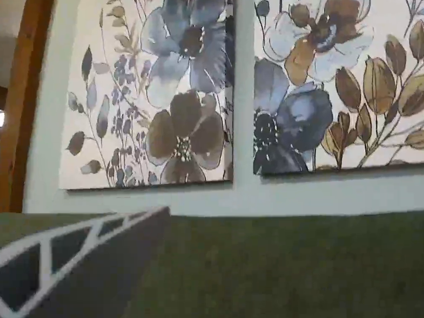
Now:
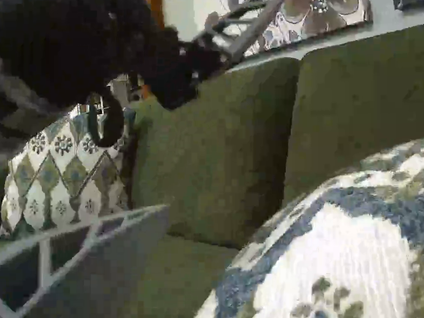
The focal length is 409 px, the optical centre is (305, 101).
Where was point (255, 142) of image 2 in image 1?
hidden
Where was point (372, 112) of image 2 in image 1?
[179, 312]
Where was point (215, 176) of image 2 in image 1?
out of view
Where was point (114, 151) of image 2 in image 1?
out of view
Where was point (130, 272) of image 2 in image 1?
on the gripper
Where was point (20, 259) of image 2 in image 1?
on the gripper
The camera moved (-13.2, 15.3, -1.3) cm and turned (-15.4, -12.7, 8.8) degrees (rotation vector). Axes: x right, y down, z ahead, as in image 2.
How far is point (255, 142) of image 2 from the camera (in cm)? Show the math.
In image 1: hidden, so can't triangulate
Depth by eye ~ 93.5 cm
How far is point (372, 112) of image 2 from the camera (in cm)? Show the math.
In image 1: (179, 312)
Lens distortion: too large to triangulate
Depth by eye ~ 73.8 cm
